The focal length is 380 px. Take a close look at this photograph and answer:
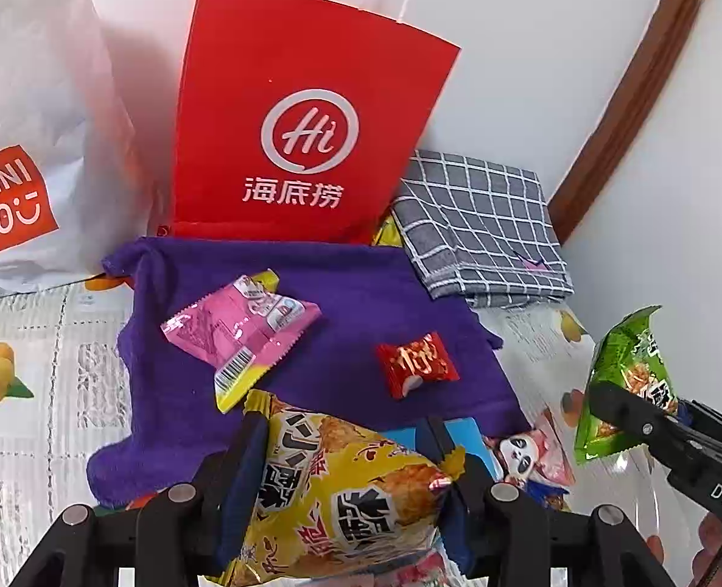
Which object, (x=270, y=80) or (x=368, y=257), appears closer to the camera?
(x=270, y=80)

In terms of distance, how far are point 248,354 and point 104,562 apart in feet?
0.67

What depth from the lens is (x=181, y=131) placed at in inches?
9.96

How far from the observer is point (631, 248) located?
57.5 cm

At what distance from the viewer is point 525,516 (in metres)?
0.06

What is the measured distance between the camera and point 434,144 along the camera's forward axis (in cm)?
50.4

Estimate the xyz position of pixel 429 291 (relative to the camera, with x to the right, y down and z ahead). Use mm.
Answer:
(73, -2, 393)

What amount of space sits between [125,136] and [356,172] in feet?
0.71

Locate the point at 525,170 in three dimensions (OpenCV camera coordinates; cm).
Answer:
(28.8, -22.0, 58.9)

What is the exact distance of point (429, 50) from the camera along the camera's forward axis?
0.27m

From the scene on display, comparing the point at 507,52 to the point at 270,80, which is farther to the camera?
the point at 507,52

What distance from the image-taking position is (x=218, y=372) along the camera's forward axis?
24.2 centimetres

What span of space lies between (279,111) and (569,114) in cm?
53.4

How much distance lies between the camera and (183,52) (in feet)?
0.96

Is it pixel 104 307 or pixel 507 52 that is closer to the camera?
pixel 104 307

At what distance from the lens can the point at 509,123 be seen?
0.52 m

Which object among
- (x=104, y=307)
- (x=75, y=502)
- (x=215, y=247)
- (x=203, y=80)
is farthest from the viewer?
(x=215, y=247)

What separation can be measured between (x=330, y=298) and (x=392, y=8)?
34.2 centimetres

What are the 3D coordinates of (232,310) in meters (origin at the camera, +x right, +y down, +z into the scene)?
(-0.091, 0.011, 0.253)

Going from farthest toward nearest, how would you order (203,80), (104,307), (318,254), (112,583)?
(318,254)
(104,307)
(203,80)
(112,583)

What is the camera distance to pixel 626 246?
1.921 ft

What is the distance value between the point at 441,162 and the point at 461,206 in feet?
0.23

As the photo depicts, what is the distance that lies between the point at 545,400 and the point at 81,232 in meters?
0.51
